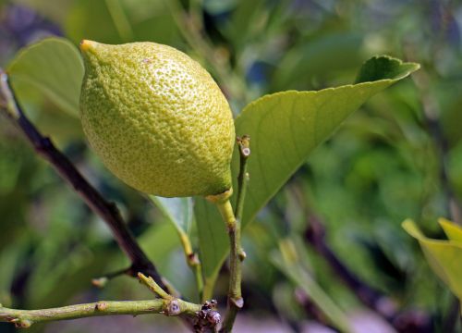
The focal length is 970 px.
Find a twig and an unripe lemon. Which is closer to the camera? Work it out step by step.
Twig: at (192, 261), depth: about 40.8 cm
Unripe lemon: at (156, 118), depth: about 34.2 cm
Depths: 34.2 < 40.8
Answer: unripe lemon
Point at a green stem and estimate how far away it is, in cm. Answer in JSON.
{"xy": [233, 255], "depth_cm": 35.4}
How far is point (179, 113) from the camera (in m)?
0.35
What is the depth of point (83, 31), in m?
0.54
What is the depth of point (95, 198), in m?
0.41
